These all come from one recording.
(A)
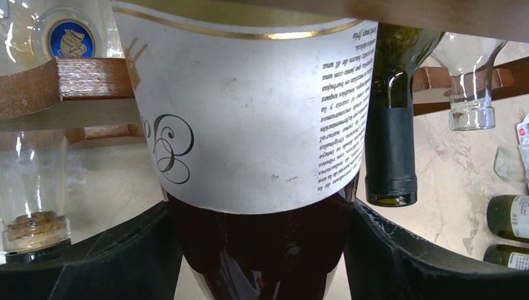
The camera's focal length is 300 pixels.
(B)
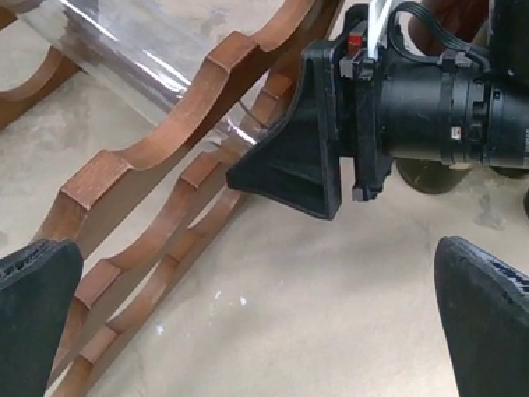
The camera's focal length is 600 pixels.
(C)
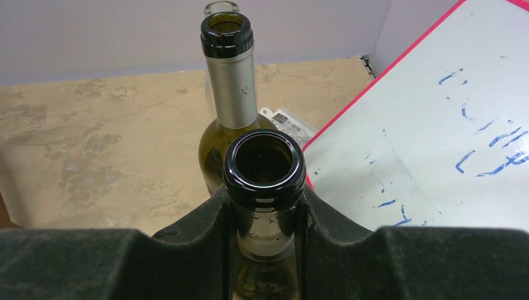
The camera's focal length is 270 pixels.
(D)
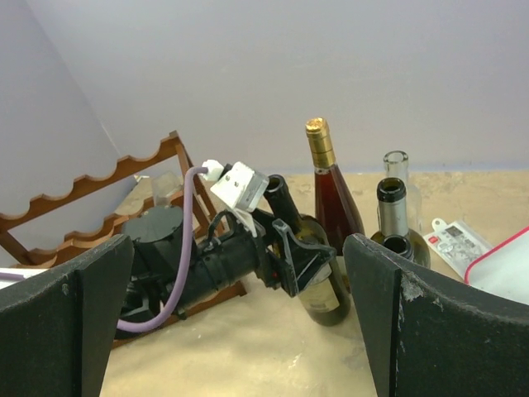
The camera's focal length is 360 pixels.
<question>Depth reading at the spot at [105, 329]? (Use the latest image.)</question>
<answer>5 in</answer>
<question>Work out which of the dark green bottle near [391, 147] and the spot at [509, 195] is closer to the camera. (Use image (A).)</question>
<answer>the dark green bottle near [391, 147]</answer>
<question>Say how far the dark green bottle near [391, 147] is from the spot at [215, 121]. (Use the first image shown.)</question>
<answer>5 in</answer>
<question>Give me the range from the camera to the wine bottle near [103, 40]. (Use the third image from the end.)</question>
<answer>15 in</answer>
